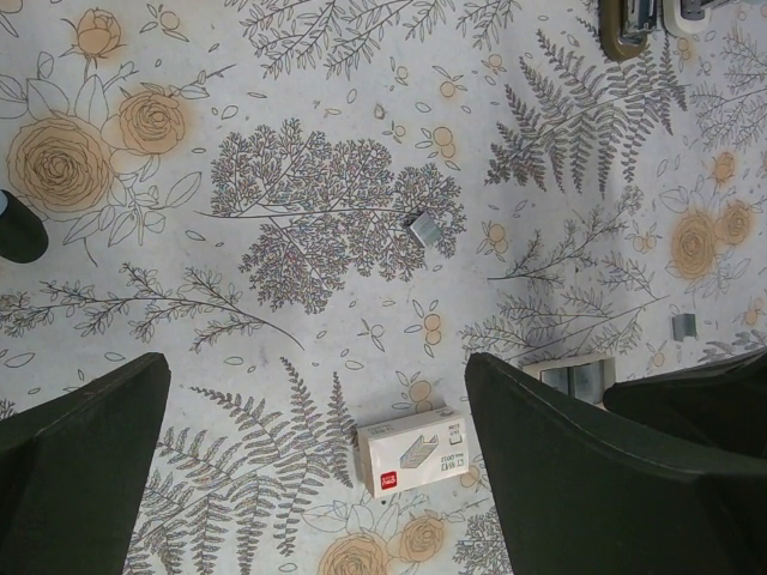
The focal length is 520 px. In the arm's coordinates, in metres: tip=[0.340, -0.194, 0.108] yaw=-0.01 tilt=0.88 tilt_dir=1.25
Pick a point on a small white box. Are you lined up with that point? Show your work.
Small white box: pixel (415, 448)
Where the gripper would land if lowered vertically: (251, 323)
Error right in the image ~ 0.079 m
Error up in the image ~ -0.063 m
Image right, in the arm's axes = (cos(yaw), sin(yaw)) = (cos(-0.01), sin(-0.01)) = (1.000, -0.010)
Image up, in the arm's axes = (-sin(yaw), cos(yaw)) = (0.010, 1.000)
Move = error right * image right + error up * image up = 0.079 * (1.000, -0.010) + (-0.063) * (0.010, 1.000) = (0.078, -0.064) m
Target = tip + move = (0.340, -0.194) + (0.078, -0.064) = (0.418, -0.258) m
Distance to move = sqrt(0.078**2 + (-0.064)**2) = 0.101 m
Lined up (within 0.02 m)? 0.101 >= 0.02, so no
